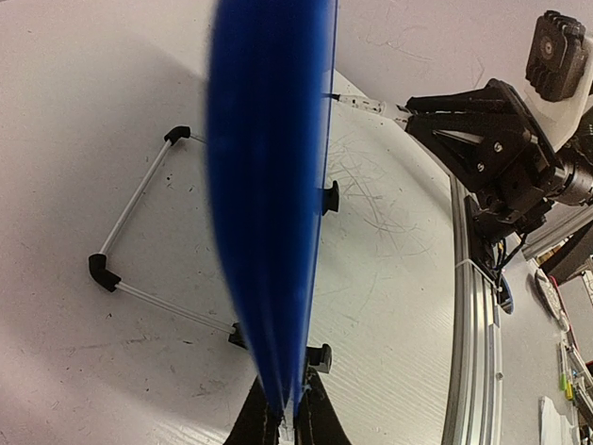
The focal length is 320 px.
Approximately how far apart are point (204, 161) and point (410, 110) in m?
0.176

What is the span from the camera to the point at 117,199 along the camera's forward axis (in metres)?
0.206

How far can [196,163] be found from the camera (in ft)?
0.873

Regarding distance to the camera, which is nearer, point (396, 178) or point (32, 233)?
point (32, 233)

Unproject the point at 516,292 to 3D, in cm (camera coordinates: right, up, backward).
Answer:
(45.1, -14.6, -54.4)

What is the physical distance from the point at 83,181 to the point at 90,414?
0.512ft

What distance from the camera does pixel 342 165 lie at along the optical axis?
40.1cm

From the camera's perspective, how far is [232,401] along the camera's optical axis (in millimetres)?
179

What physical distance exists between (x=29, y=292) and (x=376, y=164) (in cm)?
43.8

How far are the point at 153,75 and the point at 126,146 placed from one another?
4.39 inches

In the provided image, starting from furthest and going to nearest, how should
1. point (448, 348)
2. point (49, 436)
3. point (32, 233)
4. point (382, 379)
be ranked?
1. point (448, 348)
2. point (382, 379)
3. point (32, 233)
4. point (49, 436)

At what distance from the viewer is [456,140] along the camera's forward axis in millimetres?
201

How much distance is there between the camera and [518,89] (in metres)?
0.507

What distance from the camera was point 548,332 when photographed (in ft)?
1.879

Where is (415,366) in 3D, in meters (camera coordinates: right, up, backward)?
(0.118, -0.143, -0.283)

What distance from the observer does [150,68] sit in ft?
0.972

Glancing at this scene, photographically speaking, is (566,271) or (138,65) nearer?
(138,65)
